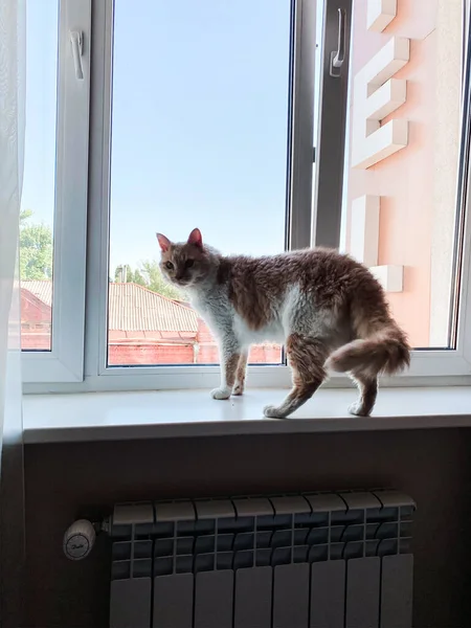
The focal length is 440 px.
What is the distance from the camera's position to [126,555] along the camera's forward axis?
879 mm

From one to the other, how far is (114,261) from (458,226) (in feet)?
3.56

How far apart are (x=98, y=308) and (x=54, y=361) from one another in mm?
174

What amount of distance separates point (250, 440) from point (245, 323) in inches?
10.8

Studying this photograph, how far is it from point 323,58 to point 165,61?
430mm

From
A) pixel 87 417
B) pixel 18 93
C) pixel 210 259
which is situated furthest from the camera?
pixel 210 259

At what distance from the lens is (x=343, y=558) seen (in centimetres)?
97

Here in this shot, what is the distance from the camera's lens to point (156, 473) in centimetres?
98

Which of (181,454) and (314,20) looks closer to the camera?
(181,454)

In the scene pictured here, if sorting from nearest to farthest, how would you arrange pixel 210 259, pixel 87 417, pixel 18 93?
pixel 18 93
pixel 87 417
pixel 210 259

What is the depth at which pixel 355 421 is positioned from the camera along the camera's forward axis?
0.95 m

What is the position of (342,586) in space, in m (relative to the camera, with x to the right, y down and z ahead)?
(0.23, 0.59, 0.95)

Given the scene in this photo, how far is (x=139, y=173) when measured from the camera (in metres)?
1.19

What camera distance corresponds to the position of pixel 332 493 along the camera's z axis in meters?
1.01

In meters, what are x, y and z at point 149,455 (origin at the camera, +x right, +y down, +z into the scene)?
(-0.19, 0.32, 0.98)

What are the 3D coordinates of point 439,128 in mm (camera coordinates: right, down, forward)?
(656, -599, 1407)

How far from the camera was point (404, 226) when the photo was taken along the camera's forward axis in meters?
1.42

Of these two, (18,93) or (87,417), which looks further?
(87,417)

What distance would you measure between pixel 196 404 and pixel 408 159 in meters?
1.02

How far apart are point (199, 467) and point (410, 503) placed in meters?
0.49

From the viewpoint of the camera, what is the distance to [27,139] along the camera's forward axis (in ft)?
3.45

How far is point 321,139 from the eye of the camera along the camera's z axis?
1.23m

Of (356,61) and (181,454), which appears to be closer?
(181,454)
